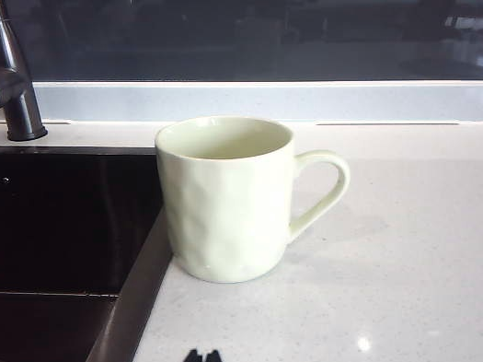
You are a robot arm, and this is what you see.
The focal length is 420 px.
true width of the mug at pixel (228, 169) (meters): 0.12
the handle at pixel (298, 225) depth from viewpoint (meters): 0.30
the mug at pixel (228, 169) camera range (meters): 0.23
